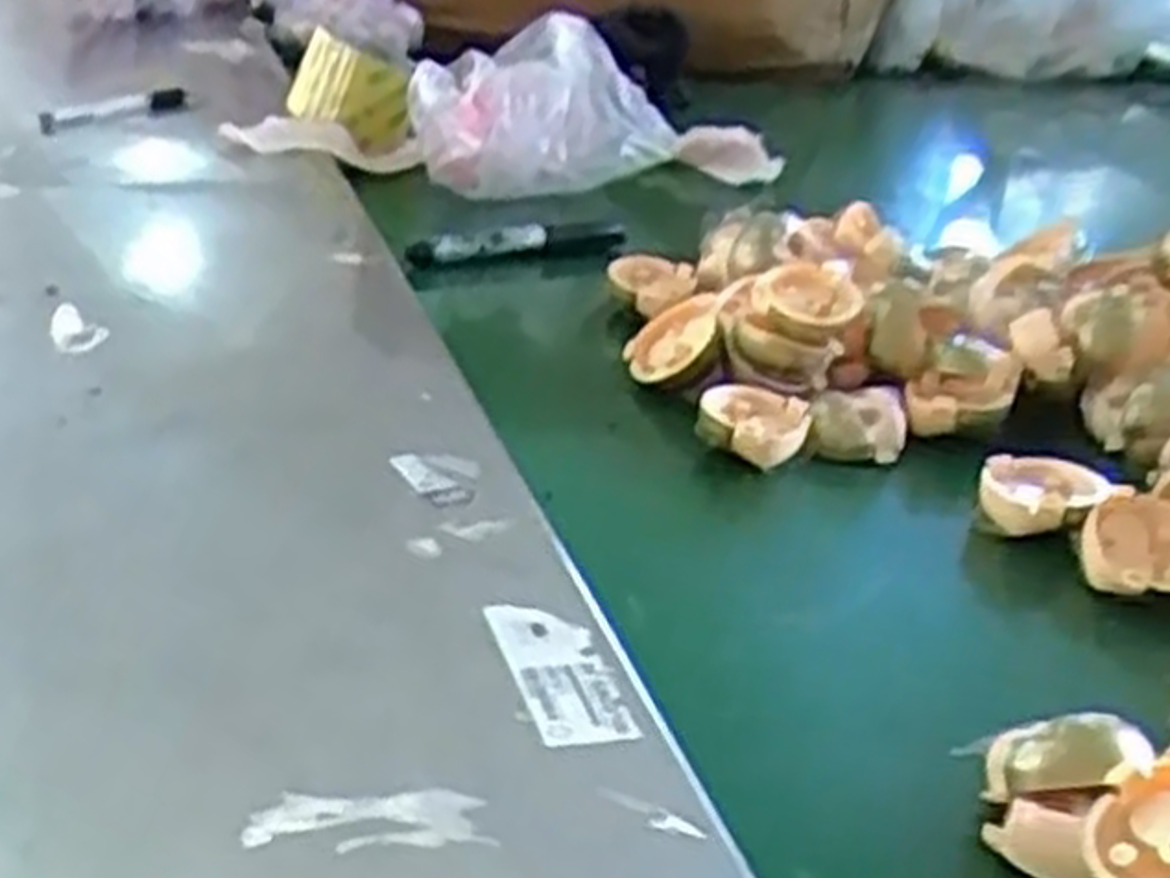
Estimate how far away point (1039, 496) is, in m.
0.62
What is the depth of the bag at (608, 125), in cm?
99.3
